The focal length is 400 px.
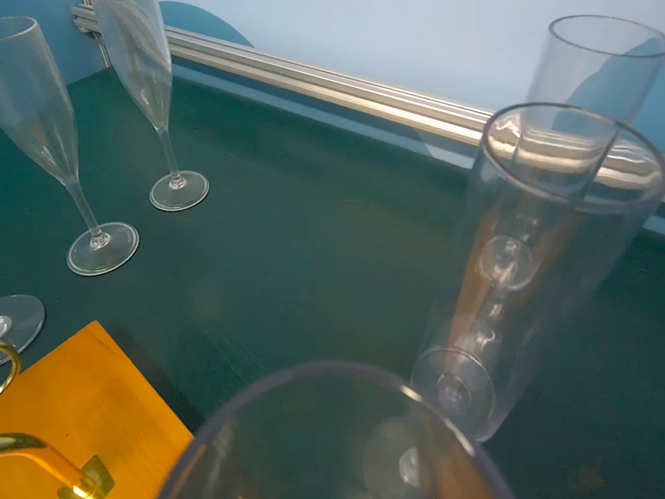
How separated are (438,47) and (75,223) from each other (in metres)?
0.455

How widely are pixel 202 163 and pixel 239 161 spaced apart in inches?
1.88

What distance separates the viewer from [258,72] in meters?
0.538

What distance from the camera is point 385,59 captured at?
48.6 centimetres

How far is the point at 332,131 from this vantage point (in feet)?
1.836

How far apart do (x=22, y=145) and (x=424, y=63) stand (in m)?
0.417

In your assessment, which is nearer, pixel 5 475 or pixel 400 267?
pixel 5 475

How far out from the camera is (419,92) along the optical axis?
19.22 inches

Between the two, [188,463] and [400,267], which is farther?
[400,267]

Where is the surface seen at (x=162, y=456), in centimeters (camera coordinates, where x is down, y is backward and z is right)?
(12.2, -26.7, -11.0)

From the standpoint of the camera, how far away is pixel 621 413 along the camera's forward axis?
1.016 feet

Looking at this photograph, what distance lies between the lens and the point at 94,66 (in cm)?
74.5

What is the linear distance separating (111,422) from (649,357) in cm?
41.0

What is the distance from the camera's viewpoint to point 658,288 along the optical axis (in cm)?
38.4

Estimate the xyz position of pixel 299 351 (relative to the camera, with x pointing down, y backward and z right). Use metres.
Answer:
(0.076, -0.337, -0.028)

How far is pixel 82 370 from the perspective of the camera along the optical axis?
0.990 ft

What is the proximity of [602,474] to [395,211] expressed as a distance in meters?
0.266

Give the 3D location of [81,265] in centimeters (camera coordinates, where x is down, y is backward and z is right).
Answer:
(1.2, -39.4, -25.3)

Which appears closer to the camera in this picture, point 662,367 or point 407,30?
point 662,367

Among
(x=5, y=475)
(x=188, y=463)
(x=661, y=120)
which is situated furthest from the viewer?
(x=661, y=120)

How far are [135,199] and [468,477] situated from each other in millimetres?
475

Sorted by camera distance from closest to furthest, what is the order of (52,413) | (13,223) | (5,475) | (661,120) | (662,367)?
(5,475) < (52,413) < (662,367) < (661,120) < (13,223)

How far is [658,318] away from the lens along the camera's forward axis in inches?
14.26
